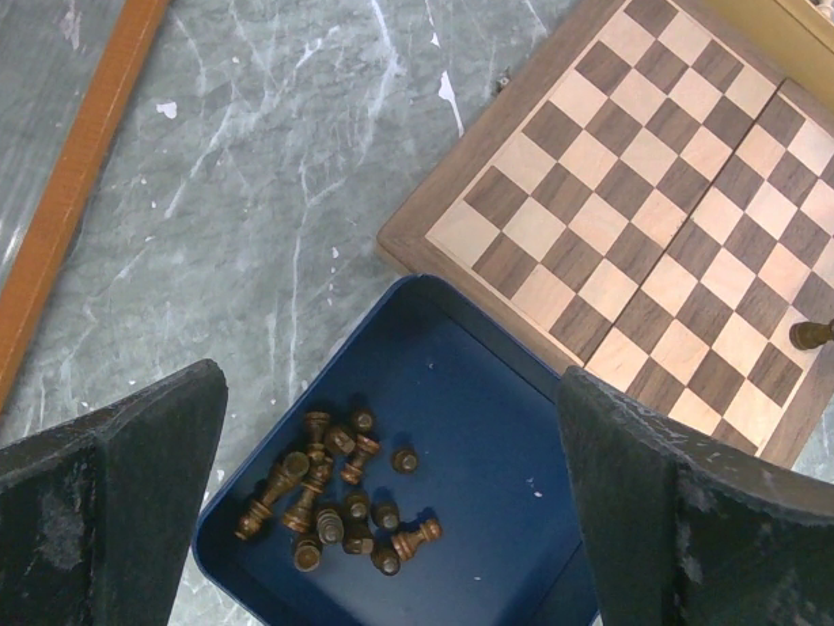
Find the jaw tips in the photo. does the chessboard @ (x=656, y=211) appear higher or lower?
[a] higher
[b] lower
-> a
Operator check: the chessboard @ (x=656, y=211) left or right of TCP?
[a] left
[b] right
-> b
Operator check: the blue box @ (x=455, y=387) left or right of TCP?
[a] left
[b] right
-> b
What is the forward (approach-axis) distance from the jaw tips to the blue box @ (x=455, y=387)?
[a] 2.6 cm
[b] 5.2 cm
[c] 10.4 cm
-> c
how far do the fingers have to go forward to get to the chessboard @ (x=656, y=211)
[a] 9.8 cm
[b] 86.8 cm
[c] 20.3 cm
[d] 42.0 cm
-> c
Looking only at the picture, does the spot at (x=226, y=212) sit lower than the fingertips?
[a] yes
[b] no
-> b
